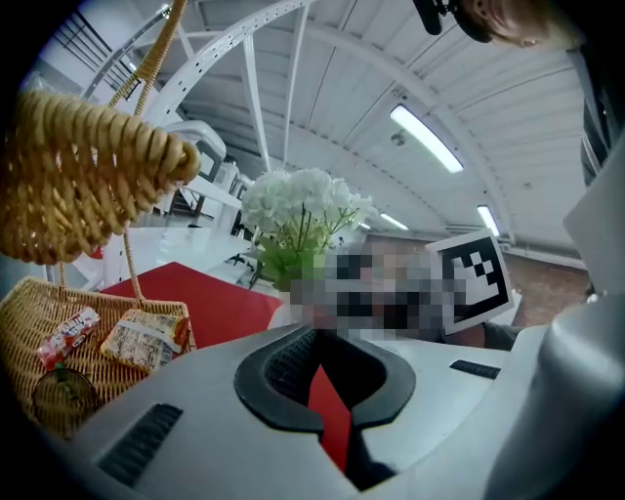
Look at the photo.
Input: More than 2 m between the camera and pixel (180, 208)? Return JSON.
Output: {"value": true}
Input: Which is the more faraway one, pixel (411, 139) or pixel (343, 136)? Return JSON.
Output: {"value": "pixel (343, 136)"}
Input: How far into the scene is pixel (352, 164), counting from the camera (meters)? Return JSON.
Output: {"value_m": 2.76}
